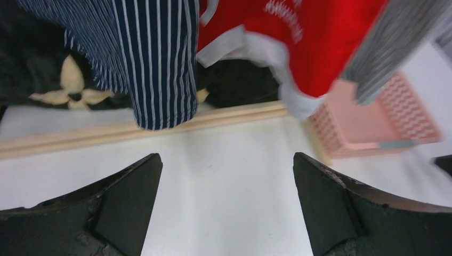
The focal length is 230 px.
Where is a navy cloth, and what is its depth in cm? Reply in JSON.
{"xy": [134, 36], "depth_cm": 14.7}
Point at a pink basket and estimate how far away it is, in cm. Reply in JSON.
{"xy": [383, 127], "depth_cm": 52.0}
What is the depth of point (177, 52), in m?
0.160
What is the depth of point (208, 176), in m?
0.415
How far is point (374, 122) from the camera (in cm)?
52.4
